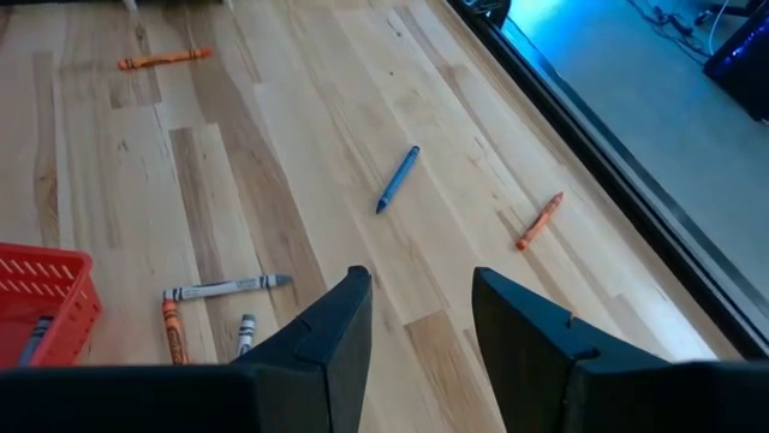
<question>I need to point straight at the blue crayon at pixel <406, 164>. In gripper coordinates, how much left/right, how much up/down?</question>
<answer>3 mm right, 32 mm down</answer>
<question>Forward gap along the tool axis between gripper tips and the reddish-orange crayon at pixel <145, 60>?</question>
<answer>338 mm</answer>
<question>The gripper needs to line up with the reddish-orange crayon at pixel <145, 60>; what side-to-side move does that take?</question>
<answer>269 mm left</answer>
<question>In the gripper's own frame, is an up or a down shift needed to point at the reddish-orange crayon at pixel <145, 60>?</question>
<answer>up</answer>
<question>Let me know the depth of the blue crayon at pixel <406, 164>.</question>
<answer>391 mm</answer>
